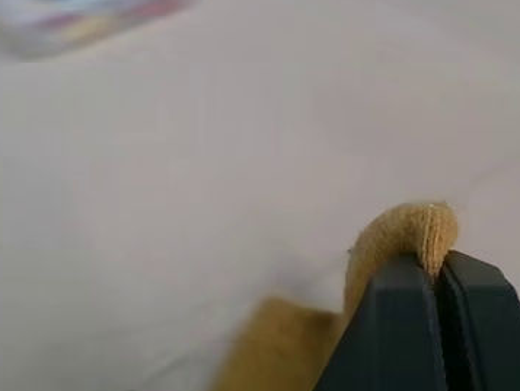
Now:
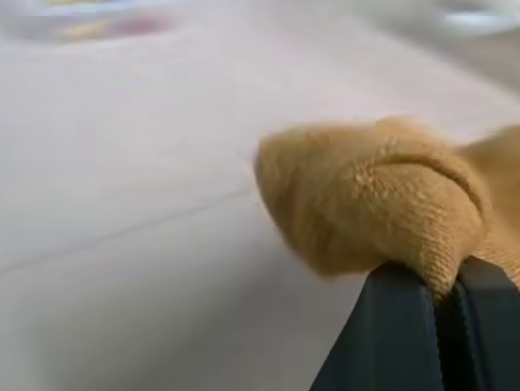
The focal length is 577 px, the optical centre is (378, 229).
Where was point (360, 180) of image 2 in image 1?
moved
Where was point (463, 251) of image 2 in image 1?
moved
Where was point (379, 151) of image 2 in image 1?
moved
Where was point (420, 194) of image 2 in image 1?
moved
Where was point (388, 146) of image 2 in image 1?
moved
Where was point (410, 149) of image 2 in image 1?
moved
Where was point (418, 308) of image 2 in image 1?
on the gripper
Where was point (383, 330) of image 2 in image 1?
on the gripper
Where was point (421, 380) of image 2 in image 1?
on the gripper
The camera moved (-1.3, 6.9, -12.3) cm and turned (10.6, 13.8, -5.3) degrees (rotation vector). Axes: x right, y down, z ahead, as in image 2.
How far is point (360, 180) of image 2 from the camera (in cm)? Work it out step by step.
In image 1: it moved, so can't triangulate
Estimated depth: about 9.1 cm
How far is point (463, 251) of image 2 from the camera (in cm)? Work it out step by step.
In image 1: it moved, so can't triangulate
Estimated depth: about 8.7 cm
